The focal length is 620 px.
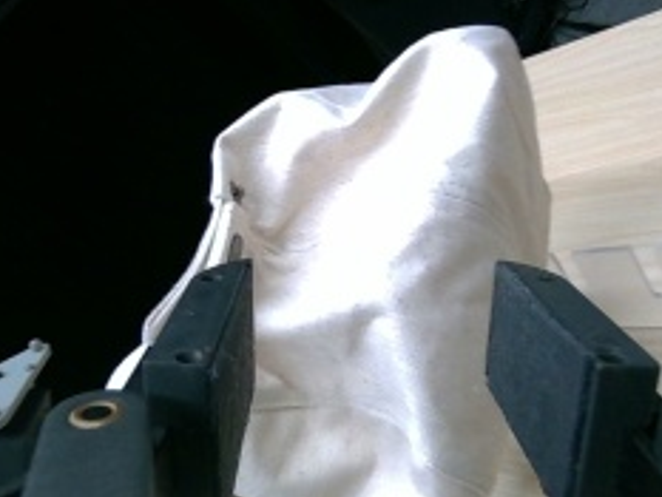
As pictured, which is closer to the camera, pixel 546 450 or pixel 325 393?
pixel 546 450

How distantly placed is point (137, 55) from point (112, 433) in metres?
1.40

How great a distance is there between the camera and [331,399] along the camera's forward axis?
20.1 cm

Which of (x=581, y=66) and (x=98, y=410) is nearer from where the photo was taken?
(x=98, y=410)

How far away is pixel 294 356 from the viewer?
19.9cm

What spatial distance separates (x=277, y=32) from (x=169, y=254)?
556mm

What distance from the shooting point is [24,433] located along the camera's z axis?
0.966 ft

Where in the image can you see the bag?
(387, 214)

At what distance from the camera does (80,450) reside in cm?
6.2

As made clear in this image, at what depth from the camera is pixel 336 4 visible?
1.43 m

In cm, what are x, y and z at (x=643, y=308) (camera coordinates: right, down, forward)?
(15.9, 3.1, 31.5)

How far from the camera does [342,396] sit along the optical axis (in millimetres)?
200

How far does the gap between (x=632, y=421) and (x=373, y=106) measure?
6.49 inches

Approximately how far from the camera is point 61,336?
122.6 cm

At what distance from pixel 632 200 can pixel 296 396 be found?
28.0 centimetres

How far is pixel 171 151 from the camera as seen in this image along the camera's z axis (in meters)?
1.39

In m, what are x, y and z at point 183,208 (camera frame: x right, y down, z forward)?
(-0.336, -0.090, 1.403)

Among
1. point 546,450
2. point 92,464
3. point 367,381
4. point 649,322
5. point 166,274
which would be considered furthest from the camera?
point 166,274
